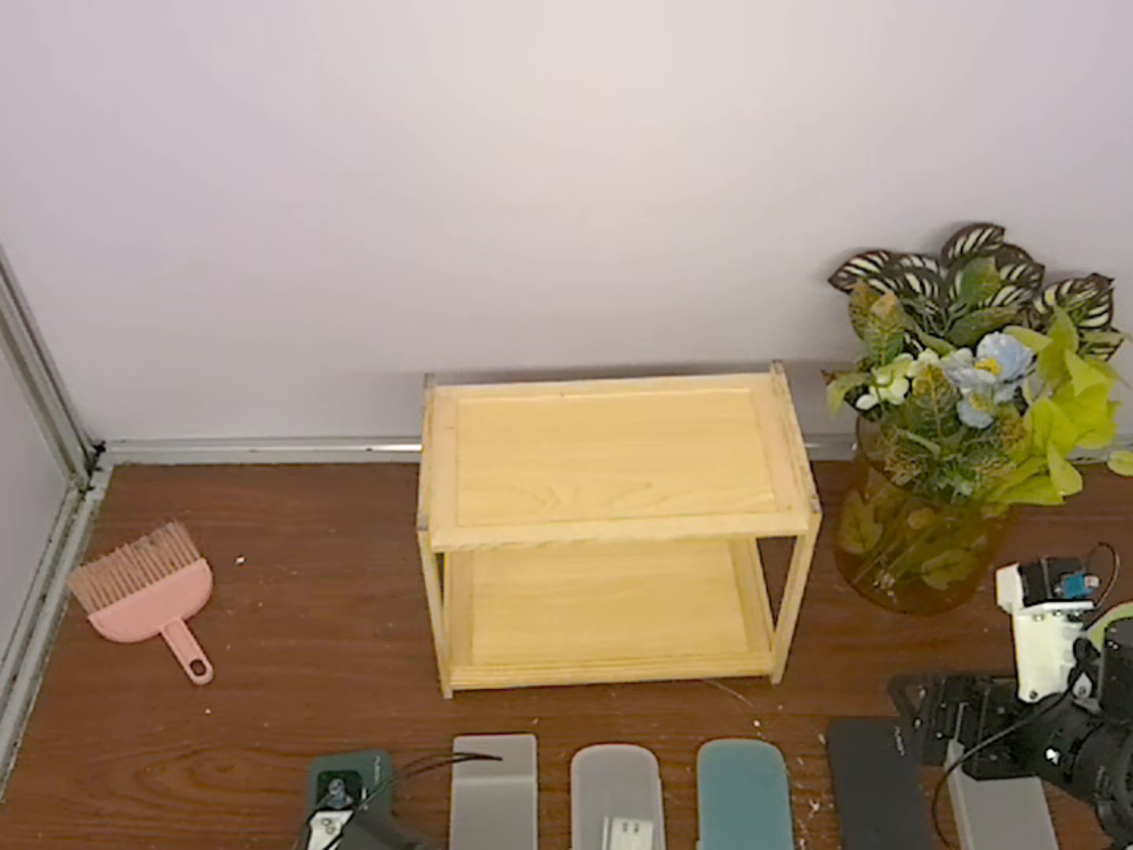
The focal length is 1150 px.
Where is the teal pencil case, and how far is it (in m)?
(743, 786), 0.974 m
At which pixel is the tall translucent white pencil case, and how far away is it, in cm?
(1012, 841), 92.5 cm
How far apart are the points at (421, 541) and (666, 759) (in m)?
0.29
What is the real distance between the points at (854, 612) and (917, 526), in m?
0.10
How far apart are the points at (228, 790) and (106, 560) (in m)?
0.30
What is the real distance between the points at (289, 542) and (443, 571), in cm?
17.2
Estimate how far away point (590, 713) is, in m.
1.03
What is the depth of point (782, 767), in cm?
97.6
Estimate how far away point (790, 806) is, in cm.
95.8
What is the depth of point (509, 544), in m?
0.88
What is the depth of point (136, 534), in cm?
116.5
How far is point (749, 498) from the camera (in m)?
0.91
